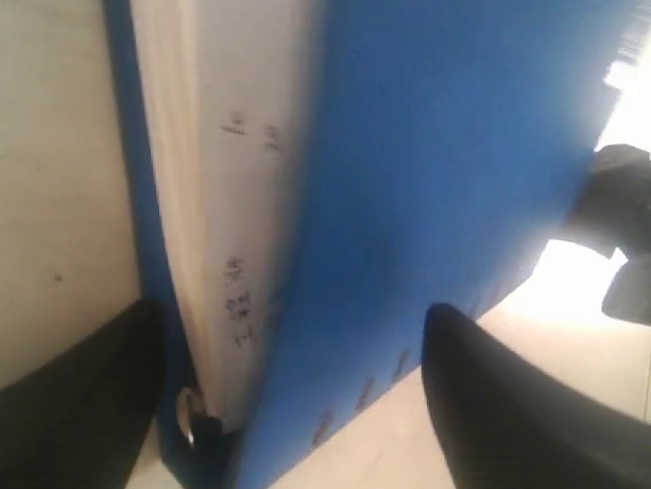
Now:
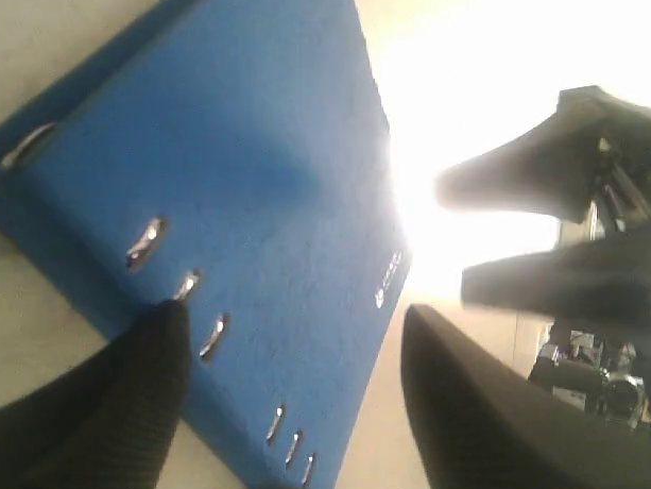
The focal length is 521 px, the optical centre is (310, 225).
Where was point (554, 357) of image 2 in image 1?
out of view
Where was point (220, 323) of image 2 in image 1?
moved
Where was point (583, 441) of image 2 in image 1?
on the gripper
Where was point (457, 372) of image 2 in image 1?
on the gripper
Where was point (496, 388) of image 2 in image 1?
on the gripper
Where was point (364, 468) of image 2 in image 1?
hidden
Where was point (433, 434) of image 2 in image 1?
on the gripper
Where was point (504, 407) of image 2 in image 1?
on the gripper
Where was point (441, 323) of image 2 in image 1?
on the gripper
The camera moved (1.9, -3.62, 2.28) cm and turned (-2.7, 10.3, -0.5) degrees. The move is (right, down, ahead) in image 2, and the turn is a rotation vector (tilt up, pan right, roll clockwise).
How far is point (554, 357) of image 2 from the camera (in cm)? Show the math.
Match in image 1: out of view, so can't triangulate
Depth ~ 108.3 cm
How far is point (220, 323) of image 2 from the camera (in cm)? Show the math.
Match in image 1: it moved, so can't triangulate
Depth ~ 13.9 cm
